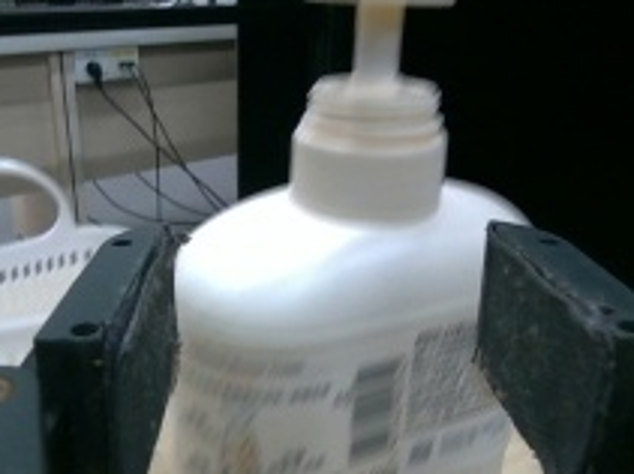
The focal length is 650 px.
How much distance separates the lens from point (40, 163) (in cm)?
163.9

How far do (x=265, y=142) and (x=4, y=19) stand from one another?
2.124 ft

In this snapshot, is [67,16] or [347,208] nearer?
[347,208]

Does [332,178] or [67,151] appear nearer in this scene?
[332,178]

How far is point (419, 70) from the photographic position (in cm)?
137.6

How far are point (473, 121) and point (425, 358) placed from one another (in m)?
1.233

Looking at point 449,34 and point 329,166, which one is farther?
point 449,34

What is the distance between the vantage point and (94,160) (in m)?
1.720

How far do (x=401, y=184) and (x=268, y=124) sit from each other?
54.84 inches

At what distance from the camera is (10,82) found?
1.521 meters

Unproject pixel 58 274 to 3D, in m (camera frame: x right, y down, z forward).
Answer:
(-0.130, 0.019, 0.320)

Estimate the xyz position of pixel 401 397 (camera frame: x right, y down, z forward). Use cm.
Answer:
(2.0, 3.8, 15.6)

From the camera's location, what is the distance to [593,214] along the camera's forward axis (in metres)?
1.203

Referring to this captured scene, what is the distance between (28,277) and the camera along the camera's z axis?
1.048 feet

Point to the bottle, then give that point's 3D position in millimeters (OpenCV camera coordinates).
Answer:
(341, 361), at (5, 27, 145)

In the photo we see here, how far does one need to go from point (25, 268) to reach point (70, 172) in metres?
1.465

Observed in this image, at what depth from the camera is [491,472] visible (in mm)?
180

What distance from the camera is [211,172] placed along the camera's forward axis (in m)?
2.091
